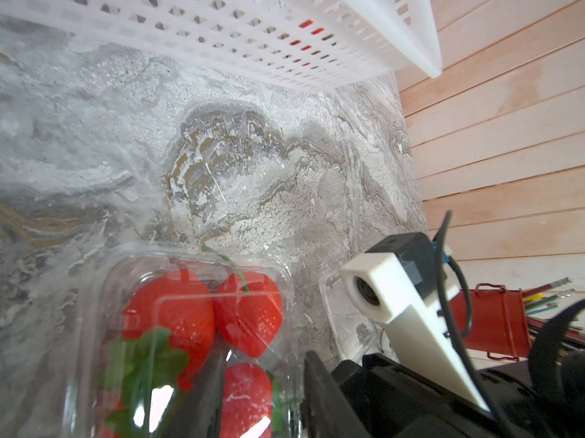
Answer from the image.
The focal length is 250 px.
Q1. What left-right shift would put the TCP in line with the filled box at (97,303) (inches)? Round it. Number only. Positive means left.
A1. +3

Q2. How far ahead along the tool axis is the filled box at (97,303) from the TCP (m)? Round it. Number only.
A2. 0.02

